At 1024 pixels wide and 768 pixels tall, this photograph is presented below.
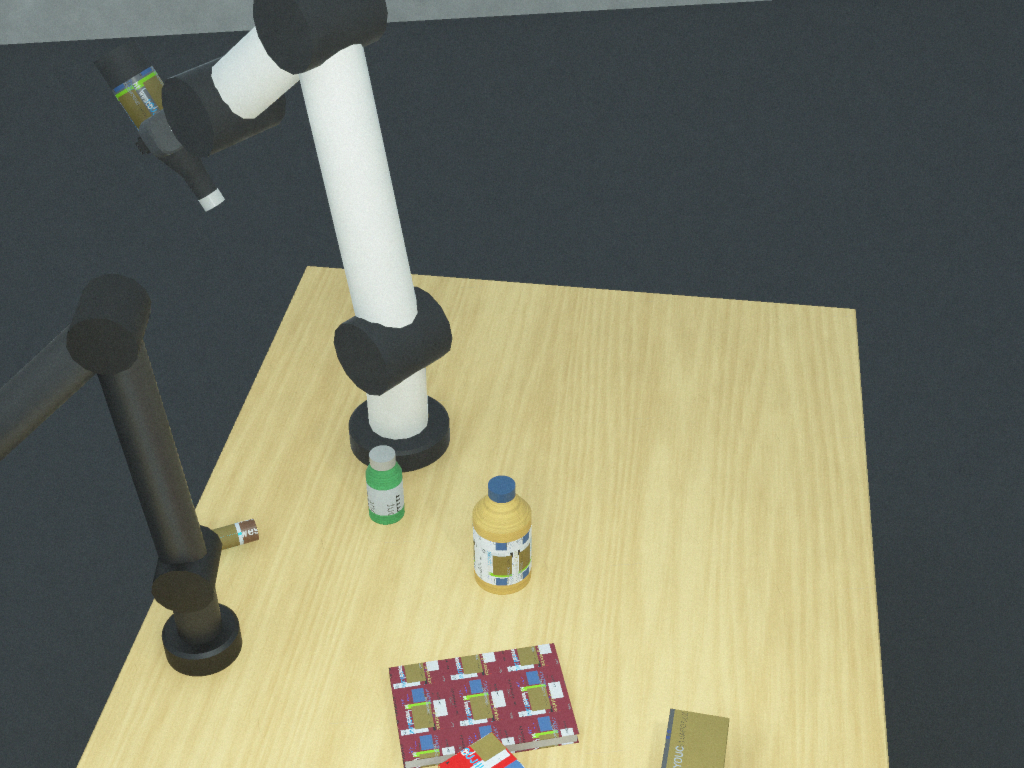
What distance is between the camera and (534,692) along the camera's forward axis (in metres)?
1.467

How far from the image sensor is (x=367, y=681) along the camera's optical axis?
58.98 inches

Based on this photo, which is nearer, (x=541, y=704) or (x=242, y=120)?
(x=541, y=704)

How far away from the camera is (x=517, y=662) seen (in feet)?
4.915

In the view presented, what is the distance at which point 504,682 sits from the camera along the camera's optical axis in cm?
147.7

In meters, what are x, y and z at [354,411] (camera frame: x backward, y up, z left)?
(-1.792, -0.035, 0.198)

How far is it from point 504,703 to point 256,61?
0.727 meters

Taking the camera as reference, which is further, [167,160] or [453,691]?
[167,160]

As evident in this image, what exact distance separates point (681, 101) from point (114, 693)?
2.698 m

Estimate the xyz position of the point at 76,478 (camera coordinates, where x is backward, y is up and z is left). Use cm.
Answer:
(-265.0, -17.5, 80.9)

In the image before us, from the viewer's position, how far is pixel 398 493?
65.39 inches

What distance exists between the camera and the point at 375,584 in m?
1.607

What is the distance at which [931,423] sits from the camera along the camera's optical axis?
2.762 meters

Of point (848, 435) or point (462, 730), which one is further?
point (848, 435)

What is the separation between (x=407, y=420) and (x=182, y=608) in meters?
0.399

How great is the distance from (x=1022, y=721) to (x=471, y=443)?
103.6 cm

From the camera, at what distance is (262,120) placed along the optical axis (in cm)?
163.5
